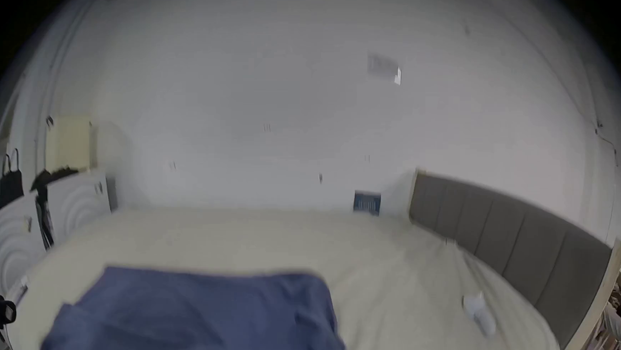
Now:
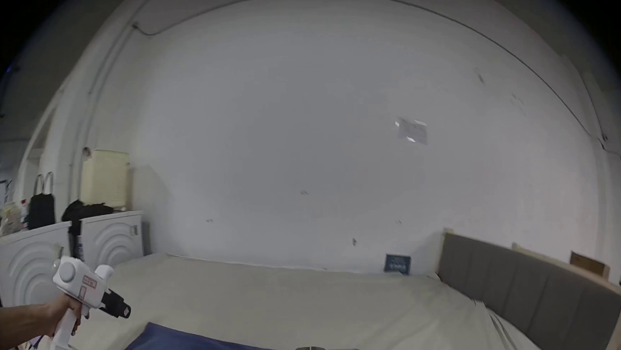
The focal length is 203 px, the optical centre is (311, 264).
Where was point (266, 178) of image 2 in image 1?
[230, 118]
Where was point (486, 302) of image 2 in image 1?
[458, 240]
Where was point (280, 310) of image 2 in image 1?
[237, 241]
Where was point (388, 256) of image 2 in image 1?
[357, 195]
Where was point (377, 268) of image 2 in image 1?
[346, 207]
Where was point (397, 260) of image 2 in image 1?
[366, 199]
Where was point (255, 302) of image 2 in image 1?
[213, 236]
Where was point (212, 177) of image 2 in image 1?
[175, 123]
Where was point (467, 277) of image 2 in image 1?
[438, 216]
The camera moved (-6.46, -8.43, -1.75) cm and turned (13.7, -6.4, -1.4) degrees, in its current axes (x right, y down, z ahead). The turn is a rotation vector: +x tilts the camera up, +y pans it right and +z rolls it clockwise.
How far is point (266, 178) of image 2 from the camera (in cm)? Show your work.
Match in image 1: (230, 118)
Lens distortion: too large to triangulate
Depth by eye ≈ 118.8 cm
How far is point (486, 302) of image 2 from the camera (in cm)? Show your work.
Match in image 1: (458, 240)
Lens distortion: too large to triangulate
Depth by eye ≈ 65.9 cm
